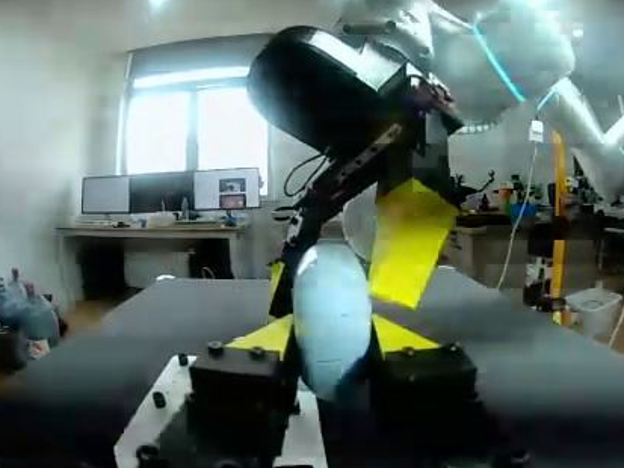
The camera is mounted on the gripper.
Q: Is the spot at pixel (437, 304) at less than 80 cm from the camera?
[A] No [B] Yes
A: B
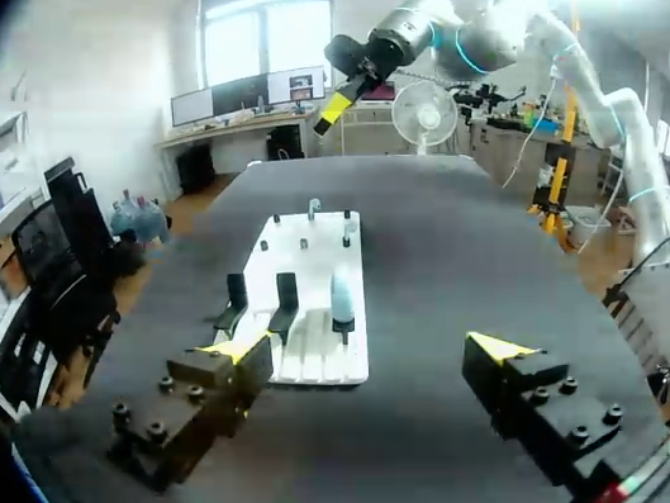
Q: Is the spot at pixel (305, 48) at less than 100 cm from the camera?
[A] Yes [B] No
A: B
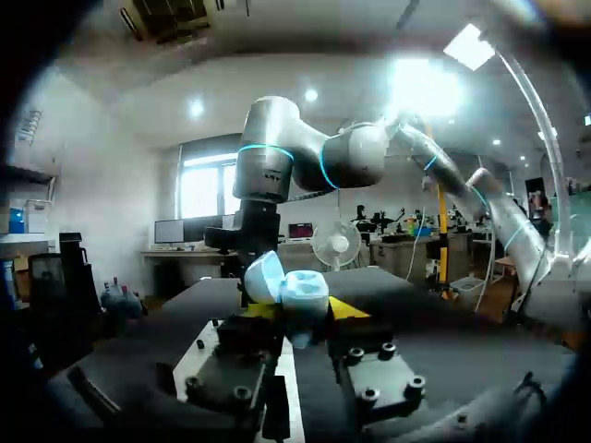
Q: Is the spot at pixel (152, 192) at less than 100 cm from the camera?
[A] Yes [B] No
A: B
